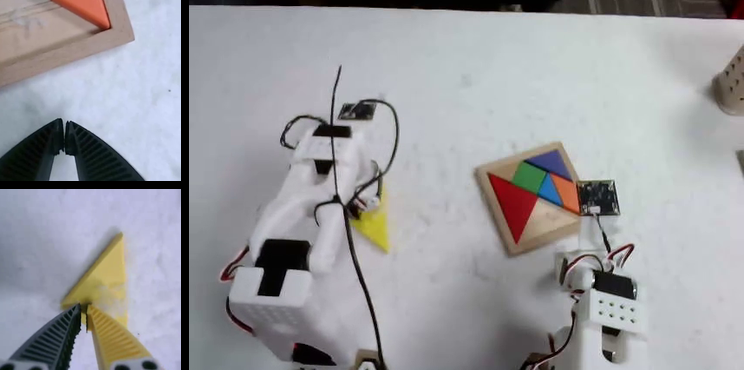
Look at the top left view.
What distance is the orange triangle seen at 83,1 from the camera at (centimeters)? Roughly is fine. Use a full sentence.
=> Looking through the camera, the orange triangle seen at 83,1 is about 14 centimeters away.
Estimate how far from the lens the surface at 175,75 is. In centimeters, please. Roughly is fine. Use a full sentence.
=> From where the picture was taken, the surface at 175,75 is about 16 centimeters away.
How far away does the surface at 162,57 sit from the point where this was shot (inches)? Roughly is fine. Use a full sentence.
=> The surface at 162,57 appears at a camera distance of 6 inches.
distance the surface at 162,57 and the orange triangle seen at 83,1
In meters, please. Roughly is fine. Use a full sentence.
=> A straight line from the surface at 162,57 to the orange triangle seen at 83,1 would be 0.07 meters long.
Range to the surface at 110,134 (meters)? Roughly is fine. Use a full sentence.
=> Measured from the camera, the surface at 110,134 is 0.15 meters away.
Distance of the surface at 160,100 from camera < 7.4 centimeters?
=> No.
